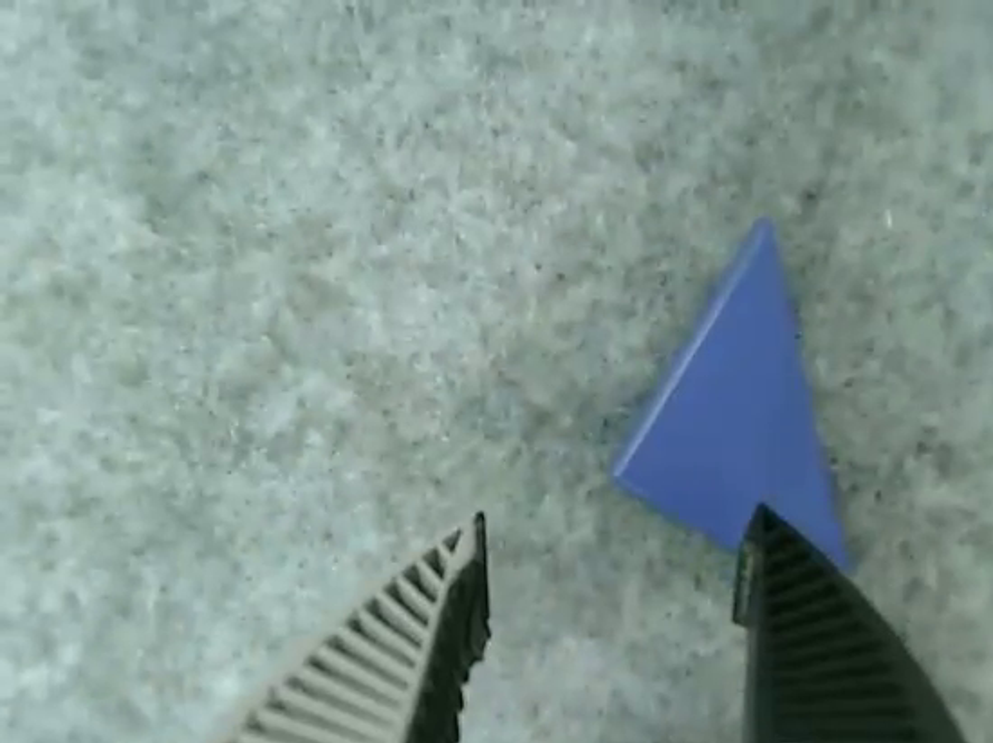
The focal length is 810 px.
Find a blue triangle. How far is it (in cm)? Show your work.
Pixel: (724, 442)
Edges: (636, 432), (810, 393)
Apparent size = √((810 - 636)² + (432 - 393)²) = 178 px
True size ≈ 2.9 cm
Distance from the camera = focal length × true size / apparent size = 810 × 2.9 / 178 = 13.2 cm
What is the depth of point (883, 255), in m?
0.14
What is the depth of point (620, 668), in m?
0.14
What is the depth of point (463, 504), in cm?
13.8
